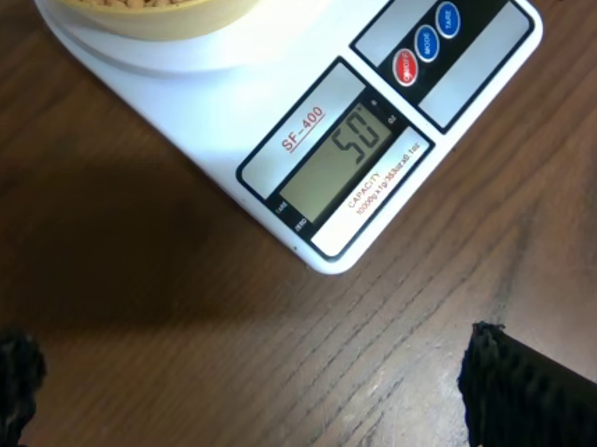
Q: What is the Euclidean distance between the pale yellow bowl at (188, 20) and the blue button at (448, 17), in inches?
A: A string stretched from the pale yellow bowl at (188, 20) to the blue button at (448, 17) would measure 4.5 in.
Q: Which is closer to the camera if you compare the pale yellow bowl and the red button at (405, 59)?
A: For the pale yellow bowl versus the red button at (405, 59), closer to the camera is the pale yellow bowl.
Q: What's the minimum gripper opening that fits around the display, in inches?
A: The true width of the display is 0.7 in.
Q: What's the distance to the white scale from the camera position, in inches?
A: The range from the camera to the white scale is 7.2 in.
